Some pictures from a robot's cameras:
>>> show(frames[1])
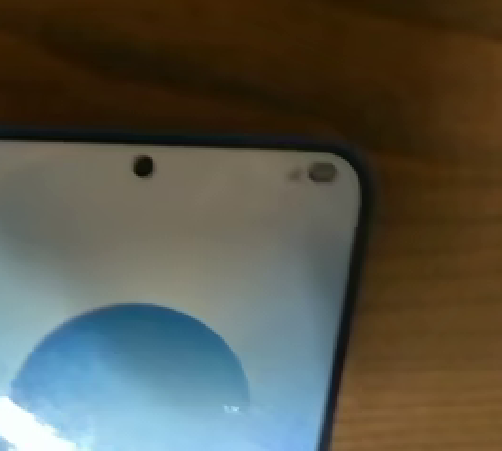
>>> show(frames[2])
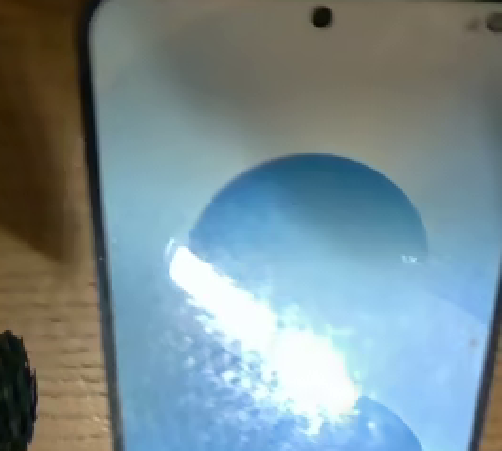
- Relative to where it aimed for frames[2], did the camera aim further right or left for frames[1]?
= right
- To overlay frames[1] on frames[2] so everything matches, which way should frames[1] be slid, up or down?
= up
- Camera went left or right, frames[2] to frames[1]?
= right
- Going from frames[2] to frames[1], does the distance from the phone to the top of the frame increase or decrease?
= increase
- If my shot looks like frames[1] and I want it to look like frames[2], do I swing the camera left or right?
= left
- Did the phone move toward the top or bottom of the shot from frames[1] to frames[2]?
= top
